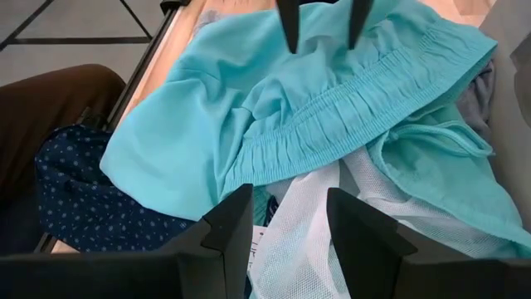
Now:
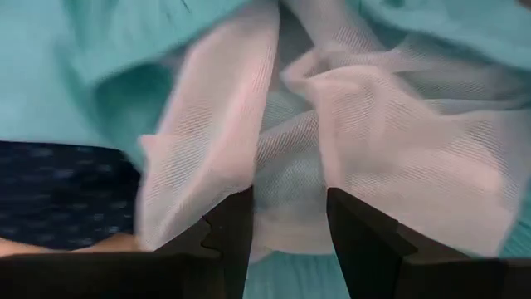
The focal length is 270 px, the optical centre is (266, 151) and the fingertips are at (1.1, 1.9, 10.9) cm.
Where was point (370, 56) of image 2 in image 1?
[391, 204]
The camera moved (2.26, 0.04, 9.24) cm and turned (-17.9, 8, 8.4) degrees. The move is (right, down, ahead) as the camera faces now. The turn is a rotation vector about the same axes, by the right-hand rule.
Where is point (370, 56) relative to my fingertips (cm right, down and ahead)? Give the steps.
Same point in image 1: (391, 204)
Lens distortion: small
Without the rotation = (391, 204) rotated by (17.9, -8, -8.4) degrees = (347, 103)
Shift in y = 103 - 56 = 47 px
Pixels from centre = 103 - 151 = -48 px
Depth = (focal length · move down - pixels from centre · move ahead) / shift = (270 · 0.04 - (-48) · 9.24) / 47 = (10.8 - (-443.52)) / 47 = 454.32 / 47 = 9.7 cm
Right of the camera = (x - centre x) · depth / focal length = (370 - 266) · 9.7 / 270 = 3.7 cm
Down from the camera = (y - centre y) · depth / focal length = (56 - 151) · 9.7 / 270 = -3.4 cm
Offset = (right, down, depth) - fingertips = (3.7, -3.4, 9.7) - (1.1, 1.9, 10.9) = (2.6, -5.3, -1.2) cm
Between the fingers? no
